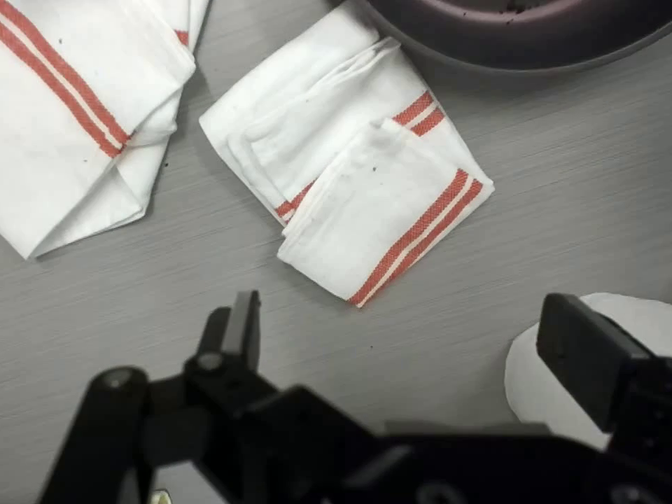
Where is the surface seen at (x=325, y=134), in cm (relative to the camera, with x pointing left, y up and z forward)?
(0.8, 9.0, 39.3)

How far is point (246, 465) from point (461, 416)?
1.447ft

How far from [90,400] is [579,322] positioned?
5.02 inches

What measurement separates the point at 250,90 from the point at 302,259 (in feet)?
0.448

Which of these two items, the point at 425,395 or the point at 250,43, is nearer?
the point at 250,43

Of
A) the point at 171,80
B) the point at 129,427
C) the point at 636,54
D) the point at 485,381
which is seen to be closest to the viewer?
the point at 129,427

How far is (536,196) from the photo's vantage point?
1.403ft

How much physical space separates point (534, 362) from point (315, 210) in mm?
216

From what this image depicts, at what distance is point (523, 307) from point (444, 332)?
0.072 meters

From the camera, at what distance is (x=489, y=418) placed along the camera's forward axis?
50.6cm

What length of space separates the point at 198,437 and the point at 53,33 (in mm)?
342

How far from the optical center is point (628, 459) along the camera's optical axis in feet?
0.282

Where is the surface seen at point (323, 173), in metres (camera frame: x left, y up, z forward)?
(0.011, 0.062, 0.404)

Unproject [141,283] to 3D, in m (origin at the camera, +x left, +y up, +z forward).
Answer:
(0.166, -0.027, 0.429)

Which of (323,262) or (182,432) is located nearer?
(182,432)

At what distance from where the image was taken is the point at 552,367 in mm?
163

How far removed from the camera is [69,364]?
0.452 meters

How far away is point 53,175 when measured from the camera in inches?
14.56

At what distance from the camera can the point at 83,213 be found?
393 mm

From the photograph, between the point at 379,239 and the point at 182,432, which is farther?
the point at 379,239

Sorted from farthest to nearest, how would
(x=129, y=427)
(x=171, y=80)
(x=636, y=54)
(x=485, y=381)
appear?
1. (x=485, y=381)
2. (x=636, y=54)
3. (x=171, y=80)
4. (x=129, y=427)

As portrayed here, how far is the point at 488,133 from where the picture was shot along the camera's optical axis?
0.406 metres

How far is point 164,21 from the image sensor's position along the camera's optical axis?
344 millimetres
